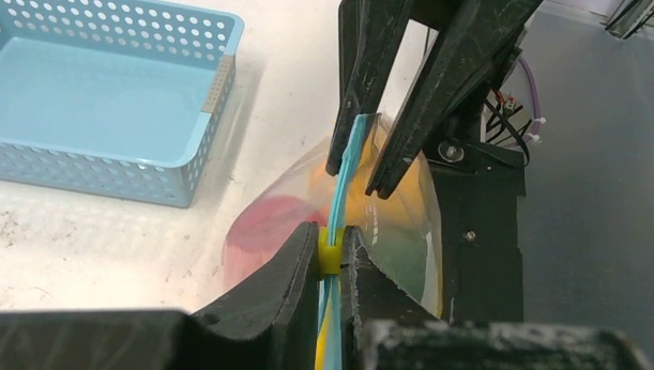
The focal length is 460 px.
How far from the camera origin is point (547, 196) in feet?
1.697

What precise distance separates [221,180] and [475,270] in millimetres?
274

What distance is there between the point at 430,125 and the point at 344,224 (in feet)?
0.138

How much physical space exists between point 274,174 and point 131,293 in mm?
177

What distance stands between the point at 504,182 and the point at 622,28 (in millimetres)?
395

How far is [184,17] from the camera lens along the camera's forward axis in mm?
511

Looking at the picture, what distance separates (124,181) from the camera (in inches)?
16.85

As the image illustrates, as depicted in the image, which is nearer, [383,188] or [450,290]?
[383,188]

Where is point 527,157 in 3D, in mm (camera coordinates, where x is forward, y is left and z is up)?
(539, -239, 32)

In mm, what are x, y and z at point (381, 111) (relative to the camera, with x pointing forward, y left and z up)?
(562, -67, 89)

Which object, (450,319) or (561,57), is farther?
(561,57)

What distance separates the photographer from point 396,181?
0.501 ft

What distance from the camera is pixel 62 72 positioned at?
21.19 inches

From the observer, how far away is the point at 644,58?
2.234 ft

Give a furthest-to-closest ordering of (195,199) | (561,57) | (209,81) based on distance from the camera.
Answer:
(561,57) → (209,81) → (195,199)

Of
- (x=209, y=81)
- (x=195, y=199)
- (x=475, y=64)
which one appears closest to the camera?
(x=475, y=64)

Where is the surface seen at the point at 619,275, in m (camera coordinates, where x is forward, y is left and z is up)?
(0.472, -0.309, -0.096)

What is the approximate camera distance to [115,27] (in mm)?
531

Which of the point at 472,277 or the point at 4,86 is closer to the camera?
the point at 472,277

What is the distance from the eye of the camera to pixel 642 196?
0.533m

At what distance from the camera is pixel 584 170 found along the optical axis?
1.789 feet

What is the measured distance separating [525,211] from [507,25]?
415 mm

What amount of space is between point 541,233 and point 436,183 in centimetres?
12.5
